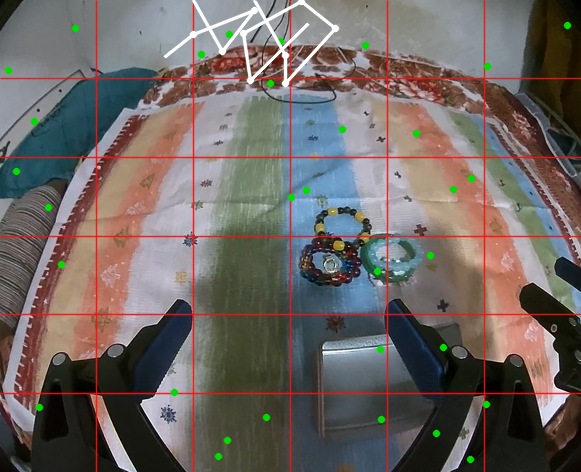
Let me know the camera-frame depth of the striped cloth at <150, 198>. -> ~35.9 cm
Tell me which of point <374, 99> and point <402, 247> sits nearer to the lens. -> point <402, 247>
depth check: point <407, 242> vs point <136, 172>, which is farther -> point <136, 172>
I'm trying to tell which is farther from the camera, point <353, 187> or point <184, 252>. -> point <353, 187>
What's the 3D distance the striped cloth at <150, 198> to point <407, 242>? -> ~41.4 cm
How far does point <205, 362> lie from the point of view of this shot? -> ~21.6 cm
